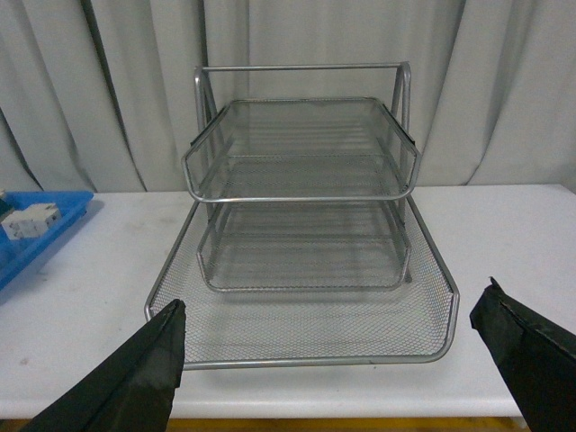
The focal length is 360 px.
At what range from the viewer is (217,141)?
560mm

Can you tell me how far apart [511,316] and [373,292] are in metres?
0.397

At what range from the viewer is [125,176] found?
708 mm

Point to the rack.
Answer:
[297, 198]

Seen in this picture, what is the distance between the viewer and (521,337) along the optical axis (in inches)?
3.23

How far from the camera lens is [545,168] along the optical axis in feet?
2.177

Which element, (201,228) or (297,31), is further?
(297,31)

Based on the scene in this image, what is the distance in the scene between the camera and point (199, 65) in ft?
1.918

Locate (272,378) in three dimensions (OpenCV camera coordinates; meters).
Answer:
(-0.017, 0.163, 0.369)

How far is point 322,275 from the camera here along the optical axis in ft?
1.641

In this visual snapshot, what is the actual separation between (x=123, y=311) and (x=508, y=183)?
0.701 meters

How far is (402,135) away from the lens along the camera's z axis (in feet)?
1.318

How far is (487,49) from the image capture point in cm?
56.8

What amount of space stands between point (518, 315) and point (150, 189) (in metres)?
0.729

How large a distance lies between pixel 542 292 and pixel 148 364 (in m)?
0.539

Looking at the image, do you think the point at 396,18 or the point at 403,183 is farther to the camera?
the point at 396,18

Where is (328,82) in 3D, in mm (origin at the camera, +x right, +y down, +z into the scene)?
(66, -230, 596)

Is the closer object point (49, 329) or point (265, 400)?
point (265, 400)
